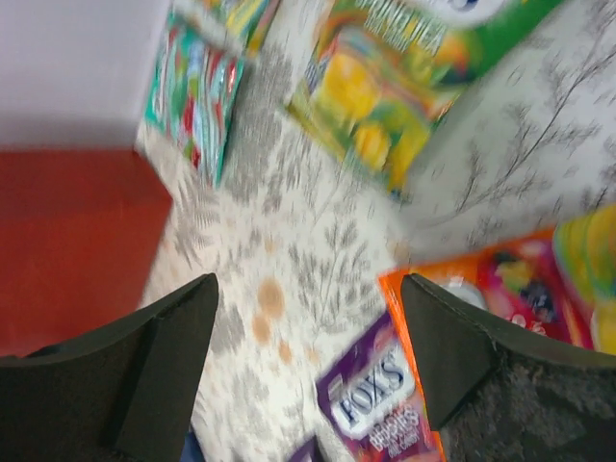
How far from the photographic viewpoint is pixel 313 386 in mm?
350

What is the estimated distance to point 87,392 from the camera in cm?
6.4

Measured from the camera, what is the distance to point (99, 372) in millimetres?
68

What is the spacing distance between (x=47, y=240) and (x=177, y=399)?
1.247 ft

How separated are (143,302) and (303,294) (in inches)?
14.41

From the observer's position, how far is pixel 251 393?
0.420 m

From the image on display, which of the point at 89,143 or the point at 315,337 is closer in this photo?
the point at 315,337

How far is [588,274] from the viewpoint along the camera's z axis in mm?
175

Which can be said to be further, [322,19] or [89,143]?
[89,143]

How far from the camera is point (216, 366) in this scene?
0.467 m

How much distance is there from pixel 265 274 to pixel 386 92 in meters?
0.219

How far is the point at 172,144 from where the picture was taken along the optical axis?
1.561 feet

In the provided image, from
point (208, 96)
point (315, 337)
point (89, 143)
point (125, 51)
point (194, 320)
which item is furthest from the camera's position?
point (89, 143)

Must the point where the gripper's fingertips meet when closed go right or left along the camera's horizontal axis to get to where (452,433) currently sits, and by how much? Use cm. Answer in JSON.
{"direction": "right", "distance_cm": 3.8}

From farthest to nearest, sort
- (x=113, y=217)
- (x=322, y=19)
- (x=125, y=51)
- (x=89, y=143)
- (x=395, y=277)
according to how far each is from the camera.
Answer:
(x=89, y=143) > (x=125, y=51) > (x=113, y=217) > (x=322, y=19) > (x=395, y=277)

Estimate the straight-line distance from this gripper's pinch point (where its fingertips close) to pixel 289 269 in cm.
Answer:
20.5

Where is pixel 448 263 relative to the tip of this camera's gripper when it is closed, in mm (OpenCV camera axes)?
(82, -2, 74)

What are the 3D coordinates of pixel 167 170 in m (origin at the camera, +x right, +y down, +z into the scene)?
(-0.189, -0.085, 0.494)

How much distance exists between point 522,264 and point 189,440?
508 mm

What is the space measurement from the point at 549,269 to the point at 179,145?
0.377m

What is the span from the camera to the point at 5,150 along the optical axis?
0.409m

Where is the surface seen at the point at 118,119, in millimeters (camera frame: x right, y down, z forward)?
(-279, -167, 541)

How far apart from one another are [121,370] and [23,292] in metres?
0.452

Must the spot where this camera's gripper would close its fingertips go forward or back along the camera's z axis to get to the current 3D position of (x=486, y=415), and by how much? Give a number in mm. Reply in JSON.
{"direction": "back", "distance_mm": 71}

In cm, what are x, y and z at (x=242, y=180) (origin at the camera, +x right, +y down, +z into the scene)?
(-7.1, -5.6, 38.6)

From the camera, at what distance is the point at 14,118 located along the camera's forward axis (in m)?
0.465

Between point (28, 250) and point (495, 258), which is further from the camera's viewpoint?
point (28, 250)
